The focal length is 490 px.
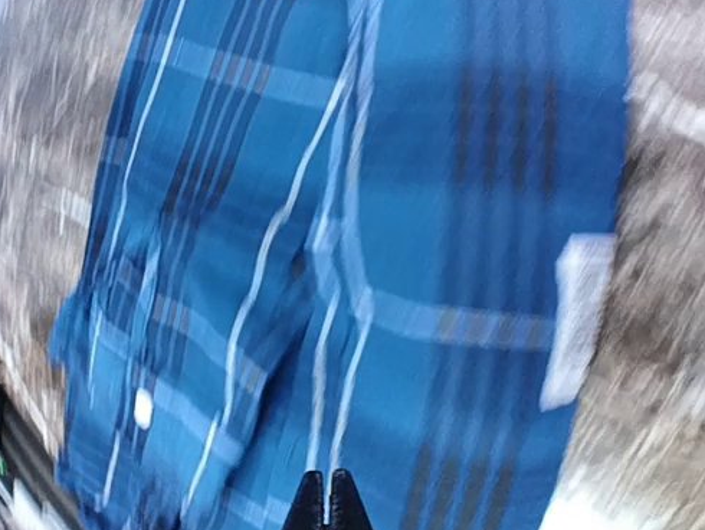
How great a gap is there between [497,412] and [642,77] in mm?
128

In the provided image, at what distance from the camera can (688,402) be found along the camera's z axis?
0.456 feet

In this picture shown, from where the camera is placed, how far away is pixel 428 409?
167 millimetres

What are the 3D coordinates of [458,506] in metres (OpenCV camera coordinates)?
(0.037, 0.084, 0.155)

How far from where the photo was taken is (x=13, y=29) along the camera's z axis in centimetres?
38.8

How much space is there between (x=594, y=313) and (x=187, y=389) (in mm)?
178

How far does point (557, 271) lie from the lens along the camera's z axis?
148mm

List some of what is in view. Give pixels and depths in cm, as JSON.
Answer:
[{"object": "shirt", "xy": [453, 180], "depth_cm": 16.7}]

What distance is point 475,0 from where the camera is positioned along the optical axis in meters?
0.159

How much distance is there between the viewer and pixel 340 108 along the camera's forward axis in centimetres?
18.9

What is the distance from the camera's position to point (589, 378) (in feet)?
0.513

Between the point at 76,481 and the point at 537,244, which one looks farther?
the point at 76,481

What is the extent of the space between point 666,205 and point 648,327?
4.2cm

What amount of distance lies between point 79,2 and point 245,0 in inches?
8.89

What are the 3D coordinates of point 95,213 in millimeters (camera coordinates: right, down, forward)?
(-150, -29, 261)

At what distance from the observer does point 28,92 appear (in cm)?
35.1

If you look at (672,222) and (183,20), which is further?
(183,20)
